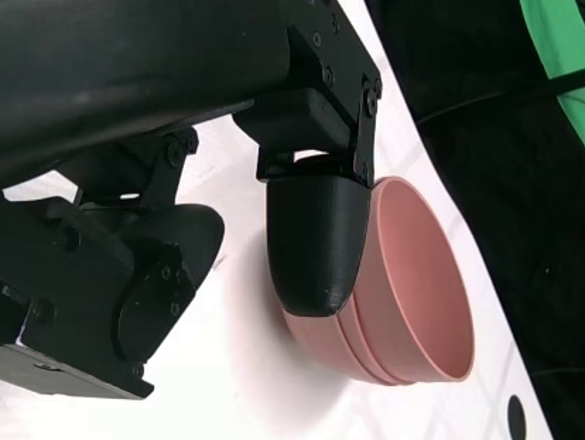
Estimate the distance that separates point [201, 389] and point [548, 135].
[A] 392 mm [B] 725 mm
B
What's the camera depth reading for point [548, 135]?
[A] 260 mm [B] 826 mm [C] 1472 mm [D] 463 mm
B
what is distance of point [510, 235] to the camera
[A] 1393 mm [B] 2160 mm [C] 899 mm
C
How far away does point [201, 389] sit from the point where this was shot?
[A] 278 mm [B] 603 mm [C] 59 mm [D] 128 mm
A
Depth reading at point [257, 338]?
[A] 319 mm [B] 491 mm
A
